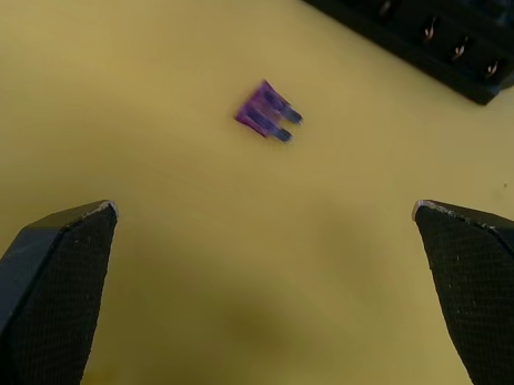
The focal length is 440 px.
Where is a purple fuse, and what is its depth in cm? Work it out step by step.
Location: (266, 109)
Edges: (248, 98), (290, 135)
Span in pixels = √((290 − 248)² + (135 − 98)²) = 56 px
True span ≈ 1.9 cm
Depth = focal length × true span / span in pixels = 440 × 1.9 / 56 = 14.9 cm
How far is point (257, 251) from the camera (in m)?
0.121
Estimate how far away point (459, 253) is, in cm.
8.5
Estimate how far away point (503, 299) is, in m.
0.071
